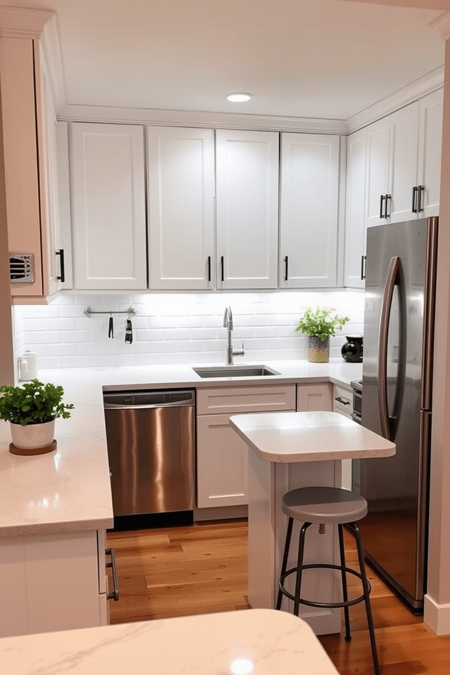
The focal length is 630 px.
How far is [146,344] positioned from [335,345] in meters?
1.38

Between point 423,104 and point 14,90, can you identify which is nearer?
point 14,90

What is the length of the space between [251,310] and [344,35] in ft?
6.92

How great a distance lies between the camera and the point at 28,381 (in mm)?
3648

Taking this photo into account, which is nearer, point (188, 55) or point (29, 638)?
point (29, 638)

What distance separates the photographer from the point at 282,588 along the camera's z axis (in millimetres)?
2359

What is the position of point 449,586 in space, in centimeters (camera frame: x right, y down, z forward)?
(95, 105, 264)

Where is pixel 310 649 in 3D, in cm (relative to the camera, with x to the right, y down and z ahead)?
(13, 47, 95)

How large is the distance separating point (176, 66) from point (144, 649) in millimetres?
2773

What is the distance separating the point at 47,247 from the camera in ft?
8.31

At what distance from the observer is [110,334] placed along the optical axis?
4.21 metres

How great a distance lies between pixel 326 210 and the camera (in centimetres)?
420

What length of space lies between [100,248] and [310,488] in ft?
7.02

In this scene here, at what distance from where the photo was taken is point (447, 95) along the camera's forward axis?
98.9 inches

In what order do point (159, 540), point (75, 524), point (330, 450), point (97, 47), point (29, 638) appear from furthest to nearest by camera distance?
point (159, 540), point (97, 47), point (330, 450), point (75, 524), point (29, 638)

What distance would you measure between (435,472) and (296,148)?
236 centimetres

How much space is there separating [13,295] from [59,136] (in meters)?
1.61

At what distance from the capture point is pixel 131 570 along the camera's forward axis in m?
3.28

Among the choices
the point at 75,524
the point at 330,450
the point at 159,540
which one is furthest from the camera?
the point at 159,540

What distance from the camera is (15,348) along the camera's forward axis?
3357 mm

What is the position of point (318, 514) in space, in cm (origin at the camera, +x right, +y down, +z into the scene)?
(33, 63, 222)

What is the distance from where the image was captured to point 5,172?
2439 mm
